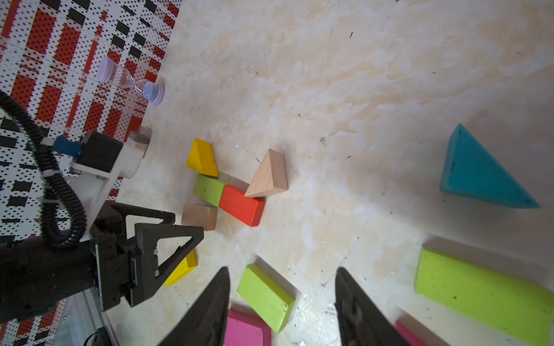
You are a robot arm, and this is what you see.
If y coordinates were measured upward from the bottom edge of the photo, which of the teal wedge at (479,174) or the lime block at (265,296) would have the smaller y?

the lime block

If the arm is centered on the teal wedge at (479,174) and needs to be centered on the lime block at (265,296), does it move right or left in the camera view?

left

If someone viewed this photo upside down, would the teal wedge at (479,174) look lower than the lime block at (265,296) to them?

yes

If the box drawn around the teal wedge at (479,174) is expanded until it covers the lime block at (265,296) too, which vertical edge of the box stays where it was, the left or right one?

right

